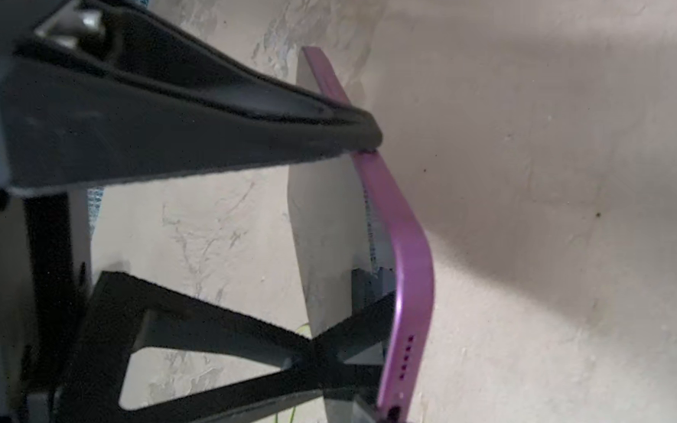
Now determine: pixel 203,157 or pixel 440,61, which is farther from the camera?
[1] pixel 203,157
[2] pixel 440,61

2

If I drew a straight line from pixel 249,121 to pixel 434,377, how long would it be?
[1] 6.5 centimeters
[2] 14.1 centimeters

2

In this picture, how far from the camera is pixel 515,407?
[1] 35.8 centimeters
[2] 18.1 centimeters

2

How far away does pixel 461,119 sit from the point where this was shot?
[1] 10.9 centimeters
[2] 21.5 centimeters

2

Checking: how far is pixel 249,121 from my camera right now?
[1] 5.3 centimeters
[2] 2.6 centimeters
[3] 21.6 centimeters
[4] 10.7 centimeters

4

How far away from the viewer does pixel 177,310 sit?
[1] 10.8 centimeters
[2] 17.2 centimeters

2

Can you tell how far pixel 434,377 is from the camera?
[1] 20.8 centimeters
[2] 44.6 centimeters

1

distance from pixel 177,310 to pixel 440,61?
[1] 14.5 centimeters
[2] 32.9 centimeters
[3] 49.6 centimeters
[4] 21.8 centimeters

1

